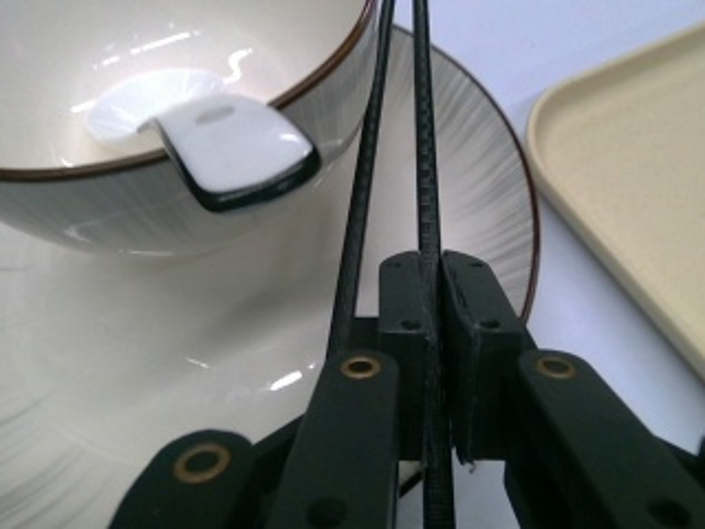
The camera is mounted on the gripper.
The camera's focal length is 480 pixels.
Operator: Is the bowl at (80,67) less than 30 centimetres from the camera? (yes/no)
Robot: yes
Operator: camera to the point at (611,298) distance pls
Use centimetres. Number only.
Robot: 14.3
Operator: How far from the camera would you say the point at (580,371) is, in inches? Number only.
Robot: 2.6
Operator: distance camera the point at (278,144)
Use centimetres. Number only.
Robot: 6.6
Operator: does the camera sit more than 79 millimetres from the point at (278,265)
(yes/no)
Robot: yes
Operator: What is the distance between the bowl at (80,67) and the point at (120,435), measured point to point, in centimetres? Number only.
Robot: 10.7
